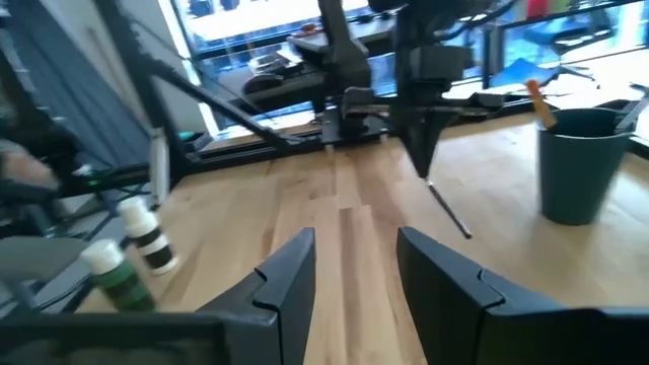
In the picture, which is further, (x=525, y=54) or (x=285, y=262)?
(x=525, y=54)

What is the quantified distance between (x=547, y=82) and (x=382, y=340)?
3352 mm

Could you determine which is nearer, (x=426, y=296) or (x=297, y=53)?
(x=426, y=296)

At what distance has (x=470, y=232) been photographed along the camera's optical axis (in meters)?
0.370

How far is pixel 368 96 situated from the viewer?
36.8 cm

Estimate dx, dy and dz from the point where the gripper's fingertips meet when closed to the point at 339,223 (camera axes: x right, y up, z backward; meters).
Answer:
(0.000, -0.036, -0.325)

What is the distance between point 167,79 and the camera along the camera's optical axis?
0.585 metres

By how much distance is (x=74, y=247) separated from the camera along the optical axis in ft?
1.699

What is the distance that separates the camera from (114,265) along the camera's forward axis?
11.94 inches

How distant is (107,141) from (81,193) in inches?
93.66

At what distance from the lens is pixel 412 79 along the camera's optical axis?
35.9 centimetres

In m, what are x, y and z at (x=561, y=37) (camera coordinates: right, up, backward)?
(1.941, 1.224, -2.737)

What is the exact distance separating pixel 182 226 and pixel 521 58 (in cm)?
373.7

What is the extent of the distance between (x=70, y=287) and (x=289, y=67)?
0.814 meters

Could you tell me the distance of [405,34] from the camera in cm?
37.8

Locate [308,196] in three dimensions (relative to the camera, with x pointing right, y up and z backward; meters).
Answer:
(-0.035, -0.022, -0.510)

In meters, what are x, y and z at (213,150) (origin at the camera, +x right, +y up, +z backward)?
(-0.262, 0.070, -0.730)

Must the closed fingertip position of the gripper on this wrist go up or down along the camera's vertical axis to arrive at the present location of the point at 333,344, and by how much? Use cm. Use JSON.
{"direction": "down", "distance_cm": 12.2}

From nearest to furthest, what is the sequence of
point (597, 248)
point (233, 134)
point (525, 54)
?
point (597, 248)
point (233, 134)
point (525, 54)

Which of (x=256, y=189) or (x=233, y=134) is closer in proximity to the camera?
(x=256, y=189)

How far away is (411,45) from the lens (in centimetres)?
37.1

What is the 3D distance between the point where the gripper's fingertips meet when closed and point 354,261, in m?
0.268

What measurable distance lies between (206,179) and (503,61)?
139.55 inches

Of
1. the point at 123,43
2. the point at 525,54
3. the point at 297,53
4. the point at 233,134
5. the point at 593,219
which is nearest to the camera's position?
the point at 593,219

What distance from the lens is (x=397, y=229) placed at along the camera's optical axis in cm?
40.1

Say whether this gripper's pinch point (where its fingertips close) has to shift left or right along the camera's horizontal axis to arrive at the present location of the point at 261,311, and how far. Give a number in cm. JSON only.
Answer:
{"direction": "left", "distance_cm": 2.2}

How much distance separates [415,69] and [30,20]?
3.066m
